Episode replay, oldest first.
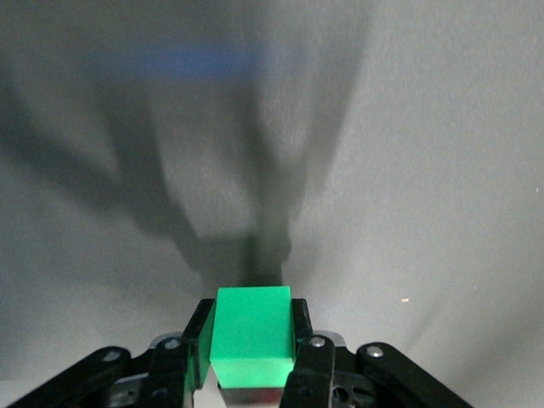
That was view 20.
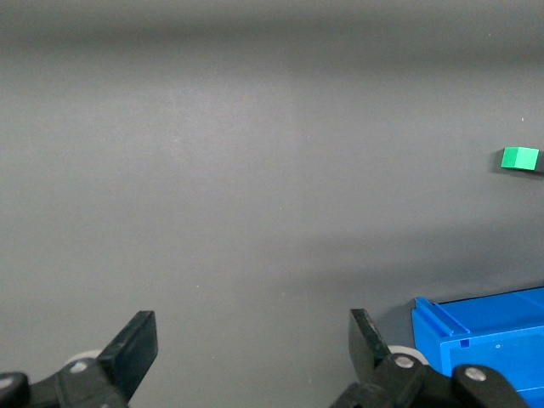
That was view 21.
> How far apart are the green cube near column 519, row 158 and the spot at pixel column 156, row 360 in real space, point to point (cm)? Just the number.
75.2
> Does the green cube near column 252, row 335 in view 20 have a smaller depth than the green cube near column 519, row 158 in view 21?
yes
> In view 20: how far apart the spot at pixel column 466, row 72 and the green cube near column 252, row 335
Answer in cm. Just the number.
12.7
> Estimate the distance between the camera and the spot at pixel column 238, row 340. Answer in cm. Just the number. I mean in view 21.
62.7
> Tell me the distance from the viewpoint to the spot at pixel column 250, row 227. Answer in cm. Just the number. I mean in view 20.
15.3
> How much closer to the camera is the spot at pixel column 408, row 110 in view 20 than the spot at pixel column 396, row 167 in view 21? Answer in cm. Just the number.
46.2
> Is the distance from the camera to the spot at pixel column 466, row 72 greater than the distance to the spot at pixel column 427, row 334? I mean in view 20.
no
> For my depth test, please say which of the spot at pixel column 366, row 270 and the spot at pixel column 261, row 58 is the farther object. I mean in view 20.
spot at pixel column 366, row 270
